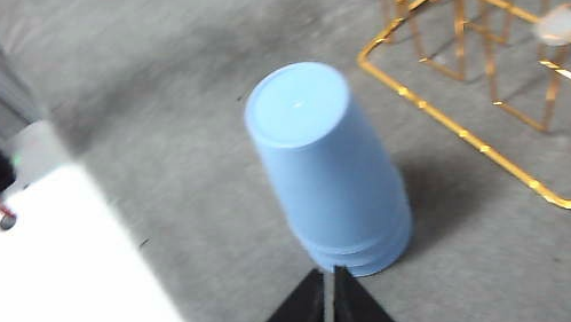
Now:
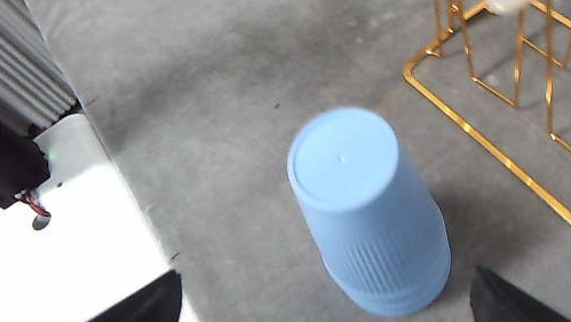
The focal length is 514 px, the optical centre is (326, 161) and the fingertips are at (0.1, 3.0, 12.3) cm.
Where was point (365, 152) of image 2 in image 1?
[318, 97]
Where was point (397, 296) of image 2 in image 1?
[361, 248]
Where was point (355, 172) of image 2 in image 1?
[309, 113]
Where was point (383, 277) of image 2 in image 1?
[345, 226]
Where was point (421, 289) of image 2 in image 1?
[384, 242]
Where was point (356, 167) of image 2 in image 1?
[310, 109]
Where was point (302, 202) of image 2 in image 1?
[262, 145]
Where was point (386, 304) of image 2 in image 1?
[351, 259]
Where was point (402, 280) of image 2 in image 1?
[363, 229]
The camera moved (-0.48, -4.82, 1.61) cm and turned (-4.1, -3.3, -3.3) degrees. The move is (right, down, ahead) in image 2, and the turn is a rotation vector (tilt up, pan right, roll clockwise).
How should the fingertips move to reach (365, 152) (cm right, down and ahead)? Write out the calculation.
Match in image 1: (318, 97)
Lens distortion: small
Without the rotation = (318, 97) rotated by (4.1, 3.3, 3.3) degrees = (353, 60)
Disparity in y = 60 - 152 = -92 px
Pixels from centre = 60 - 161 = -101 px
Depth = (focal length * move down - pixels from centre * move ahead) / disparity = (514 * (-4.82) - (-101) * 1.61) / (-92) = (-2477.48 - (-162.61)) / (-92) = -2314.87 / (-92) = 25.2 cm
Right of the camera = (x - centre x) * depth / focal length = (365 - 326) * 25.2 / 514 = 1.9 cm
Down from the camera = (y - centre y) * depth / focal length = (152 - 161) * 25.2 / 514 = -0.4 cm
From the fingertips = (right, down, depth) - fingertips = (1.9, -0.4, 25.2) - (0.1, 3.0, 12.3) = (1.8, -3.4, 12.9) cm
Between the fingers? no
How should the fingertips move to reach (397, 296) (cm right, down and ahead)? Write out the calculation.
Match in image 1: (361, 248)
Lens distortion: small
Without the rotation = (361, 248) rotated by (4.1, 3.3, 3.3) degrees = (386, 214)
Disparity in y = 214 - 296 = -82 px
Pixels from centre = 214 - 161 = 53 px
Depth = (focal length * move down - pixels from centre * move ahead) / disparity = (514 * (-4.82) - 53 * 1.61) / (-82) = (-2477.48 - 85.33) / (-82) = -2562.81 / (-82) = 31.3 cm
Right of the camera = (x - centre x) * depth / focal length = (397 - 326) * 31.3 / 514 = 4.3 cm
Down from the camera = (y - centre y) * depth / focal length = (296 - 161) * 31.3 / 514 = 8.2 cm
From the fingertips = (right, down, depth) - fingertips = (4.3, 8.2, 31.3) - (0.1, 3.0, 12.3) = (4.2, 5.2, 19.0) cm
Between the fingers? no
